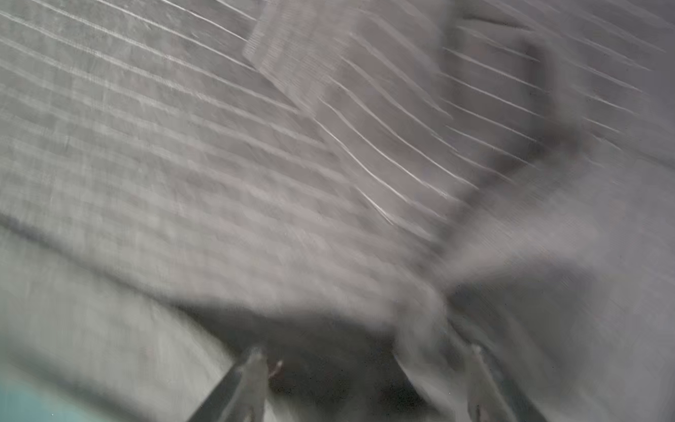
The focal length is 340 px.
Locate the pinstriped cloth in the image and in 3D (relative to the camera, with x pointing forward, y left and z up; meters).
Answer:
[126,87], at (0.178, 0.109, 0.061)

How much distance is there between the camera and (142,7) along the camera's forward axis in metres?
0.170

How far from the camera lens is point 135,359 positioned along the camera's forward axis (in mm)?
212

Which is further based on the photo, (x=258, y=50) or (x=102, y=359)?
(x=102, y=359)

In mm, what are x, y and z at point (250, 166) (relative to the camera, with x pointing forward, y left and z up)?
(185, 46, 23)

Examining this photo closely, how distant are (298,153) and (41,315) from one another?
16.8cm

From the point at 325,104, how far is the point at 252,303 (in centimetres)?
11.1

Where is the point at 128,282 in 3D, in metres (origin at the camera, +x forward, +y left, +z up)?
(0.202, 0.115, -0.036)

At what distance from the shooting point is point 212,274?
198 millimetres

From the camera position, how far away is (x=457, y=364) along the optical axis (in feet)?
0.620

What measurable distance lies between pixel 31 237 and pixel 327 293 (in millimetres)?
165

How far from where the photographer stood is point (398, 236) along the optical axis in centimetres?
19.0

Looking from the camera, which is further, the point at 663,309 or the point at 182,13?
the point at 663,309

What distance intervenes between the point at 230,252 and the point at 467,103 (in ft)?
0.490

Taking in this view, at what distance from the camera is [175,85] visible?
0.581 ft

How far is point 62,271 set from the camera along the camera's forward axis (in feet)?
0.664

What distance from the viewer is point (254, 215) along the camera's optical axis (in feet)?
0.623
